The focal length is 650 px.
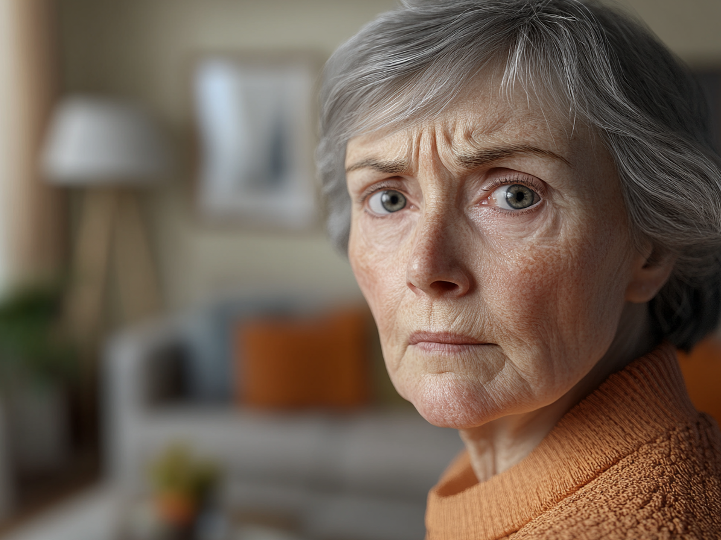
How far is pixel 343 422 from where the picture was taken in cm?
282

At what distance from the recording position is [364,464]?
2635 millimetres

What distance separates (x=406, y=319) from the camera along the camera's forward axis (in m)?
0.55

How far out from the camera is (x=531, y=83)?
0.50 m

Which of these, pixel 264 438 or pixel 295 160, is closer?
pixel 264 438

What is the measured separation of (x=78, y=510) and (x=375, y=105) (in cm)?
234

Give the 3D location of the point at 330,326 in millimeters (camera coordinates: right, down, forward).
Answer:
(-133, 254, 2943)

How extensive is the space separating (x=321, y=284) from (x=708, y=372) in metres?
2.22

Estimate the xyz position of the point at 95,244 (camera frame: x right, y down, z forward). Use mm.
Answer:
(-1575, -149, 3870)

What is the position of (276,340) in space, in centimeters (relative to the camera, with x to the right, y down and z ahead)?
(-37, 31, 286)

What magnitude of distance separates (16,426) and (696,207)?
3543mm

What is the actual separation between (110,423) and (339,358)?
1317mm

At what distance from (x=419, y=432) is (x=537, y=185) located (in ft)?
7.54

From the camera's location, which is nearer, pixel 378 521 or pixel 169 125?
pixel 378 521

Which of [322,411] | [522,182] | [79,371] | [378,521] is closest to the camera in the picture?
[522,182]

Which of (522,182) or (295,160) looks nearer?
(522,182)

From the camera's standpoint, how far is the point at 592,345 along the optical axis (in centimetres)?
53

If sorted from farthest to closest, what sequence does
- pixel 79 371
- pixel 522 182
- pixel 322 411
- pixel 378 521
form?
pixel 79 371
pixel 322 411
pixel 378 521
pixel 522 182

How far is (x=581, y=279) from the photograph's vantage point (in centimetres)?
51

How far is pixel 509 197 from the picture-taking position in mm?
510

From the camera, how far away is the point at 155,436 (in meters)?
2.93

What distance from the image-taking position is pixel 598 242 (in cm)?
52

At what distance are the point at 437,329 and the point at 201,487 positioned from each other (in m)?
1.86
